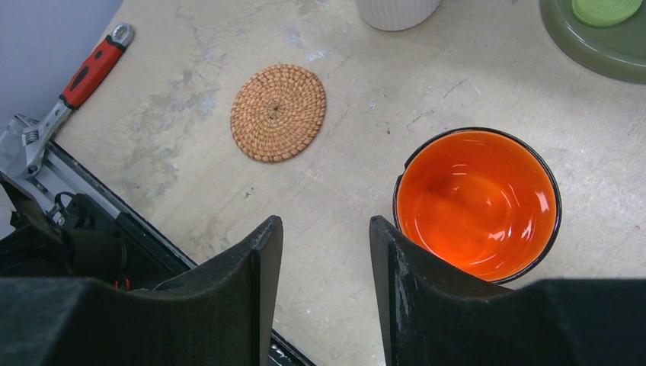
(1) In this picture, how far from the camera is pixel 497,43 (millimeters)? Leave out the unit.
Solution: 290
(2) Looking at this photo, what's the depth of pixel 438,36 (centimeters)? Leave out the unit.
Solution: 30.8
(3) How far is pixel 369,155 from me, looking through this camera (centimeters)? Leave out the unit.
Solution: 30.5
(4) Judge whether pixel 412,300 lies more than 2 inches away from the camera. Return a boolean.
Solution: true
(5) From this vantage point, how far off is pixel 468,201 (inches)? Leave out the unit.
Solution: 10.3
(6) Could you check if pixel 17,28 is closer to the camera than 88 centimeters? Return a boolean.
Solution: true
